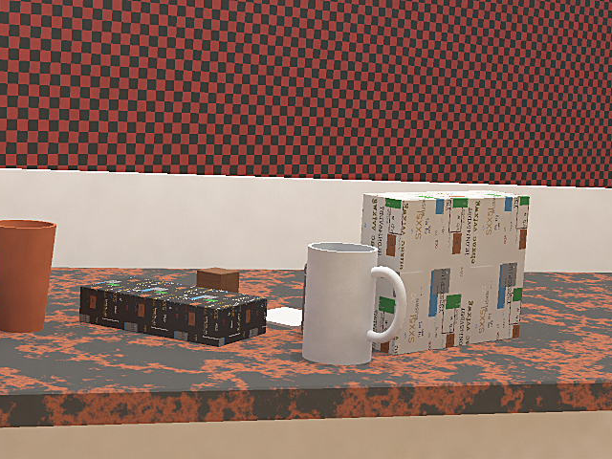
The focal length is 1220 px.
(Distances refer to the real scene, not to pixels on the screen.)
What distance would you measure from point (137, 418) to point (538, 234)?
974mm

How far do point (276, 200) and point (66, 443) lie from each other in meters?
0.448

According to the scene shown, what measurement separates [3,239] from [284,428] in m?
0.697

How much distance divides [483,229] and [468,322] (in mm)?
99

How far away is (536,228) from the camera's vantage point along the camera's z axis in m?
1.853

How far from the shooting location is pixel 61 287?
1489 mm

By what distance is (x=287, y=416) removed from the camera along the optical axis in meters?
1.069

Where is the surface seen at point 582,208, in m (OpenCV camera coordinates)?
(0.427, -0.032, 1.870)

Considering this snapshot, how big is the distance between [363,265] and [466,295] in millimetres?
164

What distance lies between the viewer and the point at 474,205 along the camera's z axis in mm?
1257

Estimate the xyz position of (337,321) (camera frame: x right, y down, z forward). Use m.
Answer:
(0.029, 0.087, 1.153)

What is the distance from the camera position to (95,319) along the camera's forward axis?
4.202 feet

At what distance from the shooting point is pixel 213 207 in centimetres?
171.3

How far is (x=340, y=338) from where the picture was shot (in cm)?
115.4

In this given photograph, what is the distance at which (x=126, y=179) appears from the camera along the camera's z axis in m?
1.675

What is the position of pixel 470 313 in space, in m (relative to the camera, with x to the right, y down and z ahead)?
(0.173, 0.088, 1.275)

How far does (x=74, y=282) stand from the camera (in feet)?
5.009
